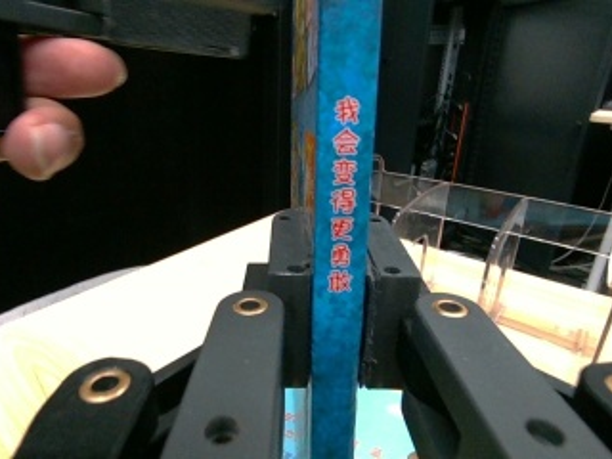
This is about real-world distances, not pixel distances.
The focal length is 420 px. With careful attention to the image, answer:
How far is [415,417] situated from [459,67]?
2095mm

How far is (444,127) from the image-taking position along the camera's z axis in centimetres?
198.3

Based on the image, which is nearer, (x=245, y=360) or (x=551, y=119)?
(x=245, y=360)

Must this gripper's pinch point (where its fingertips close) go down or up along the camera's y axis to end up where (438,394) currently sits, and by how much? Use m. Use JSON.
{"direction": "down", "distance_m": 0.021}

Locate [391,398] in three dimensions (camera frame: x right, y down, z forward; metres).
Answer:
(0.056, 0.112, 0.277)

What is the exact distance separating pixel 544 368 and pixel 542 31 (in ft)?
5.254

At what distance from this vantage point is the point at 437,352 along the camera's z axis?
0.064 m

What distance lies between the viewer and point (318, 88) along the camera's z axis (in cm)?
6.5

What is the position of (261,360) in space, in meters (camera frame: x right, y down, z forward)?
(-0.006, 0.019, 0.059)

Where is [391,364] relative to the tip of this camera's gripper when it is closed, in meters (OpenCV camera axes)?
(0.012, 0.020, -0.031)

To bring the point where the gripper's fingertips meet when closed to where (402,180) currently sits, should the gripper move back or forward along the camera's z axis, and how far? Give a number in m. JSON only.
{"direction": "forward", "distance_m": 0.364}

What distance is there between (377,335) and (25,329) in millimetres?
439

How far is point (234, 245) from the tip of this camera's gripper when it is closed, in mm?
487

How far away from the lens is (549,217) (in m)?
0.401

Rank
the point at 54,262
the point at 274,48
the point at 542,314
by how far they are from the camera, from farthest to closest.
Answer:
the point at 274,48 > the point at 54,262 > the point at 542,314

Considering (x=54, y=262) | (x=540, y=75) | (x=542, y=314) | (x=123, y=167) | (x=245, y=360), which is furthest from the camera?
(x=540, y=75)

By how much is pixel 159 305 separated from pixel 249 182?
3.881 feet

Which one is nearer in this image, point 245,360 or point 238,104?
point 245,360

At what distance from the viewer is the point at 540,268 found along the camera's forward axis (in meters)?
1.640

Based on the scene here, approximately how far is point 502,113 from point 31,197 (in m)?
1.748

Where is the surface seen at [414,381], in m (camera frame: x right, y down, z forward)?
(0.019, 0.027, 0.074)

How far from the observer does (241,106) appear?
1462mm

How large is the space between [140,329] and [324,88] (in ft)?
1.299

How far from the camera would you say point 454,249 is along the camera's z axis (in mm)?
2080

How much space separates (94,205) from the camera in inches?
44.05

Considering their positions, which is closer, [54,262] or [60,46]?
[60,46]

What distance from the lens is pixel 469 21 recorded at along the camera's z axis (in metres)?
1.839
